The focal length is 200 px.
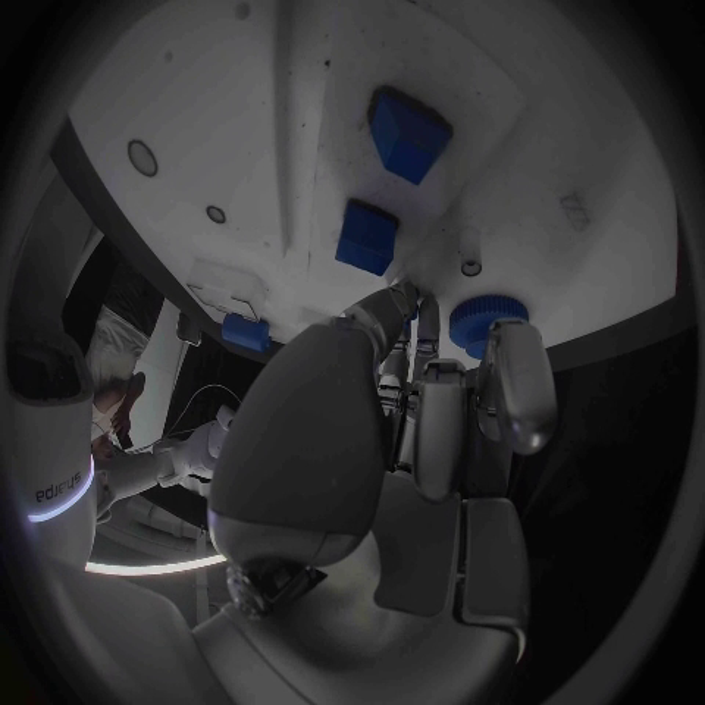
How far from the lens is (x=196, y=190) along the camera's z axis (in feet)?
0.230

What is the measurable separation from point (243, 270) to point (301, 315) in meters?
0.069

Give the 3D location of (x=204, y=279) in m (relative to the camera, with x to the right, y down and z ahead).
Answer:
(-0.133, -0.053, 0.144)

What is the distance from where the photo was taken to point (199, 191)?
71mm

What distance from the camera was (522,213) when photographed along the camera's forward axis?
60 millimetres

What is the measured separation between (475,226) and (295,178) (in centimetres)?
8.3

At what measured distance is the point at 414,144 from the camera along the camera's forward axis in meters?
0.036

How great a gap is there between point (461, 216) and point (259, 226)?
0.334 ft

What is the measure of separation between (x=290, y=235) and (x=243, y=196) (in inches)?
1.41

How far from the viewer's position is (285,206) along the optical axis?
86 millimetres

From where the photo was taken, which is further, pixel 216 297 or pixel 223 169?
pixel 216 297

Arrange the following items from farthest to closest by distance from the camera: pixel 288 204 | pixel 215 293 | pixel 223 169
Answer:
pixel 215 293 > pixel 288 204 > pixel 223 169

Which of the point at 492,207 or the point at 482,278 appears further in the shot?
the point at 482,278

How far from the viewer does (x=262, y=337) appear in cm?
25.2

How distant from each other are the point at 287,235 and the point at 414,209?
74 millimetres

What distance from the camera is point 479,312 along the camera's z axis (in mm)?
117

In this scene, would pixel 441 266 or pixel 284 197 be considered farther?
pixel 441 266

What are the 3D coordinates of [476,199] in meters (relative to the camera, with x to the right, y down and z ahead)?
(0.050, -0.051, 0.065)

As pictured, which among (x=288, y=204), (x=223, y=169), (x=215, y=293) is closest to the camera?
(x=223, y=169)

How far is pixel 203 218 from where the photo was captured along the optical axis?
0.291ft

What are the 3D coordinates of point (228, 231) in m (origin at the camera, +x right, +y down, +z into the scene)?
(-0.077, -0.059, 0.098)

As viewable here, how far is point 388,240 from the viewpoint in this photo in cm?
7.4
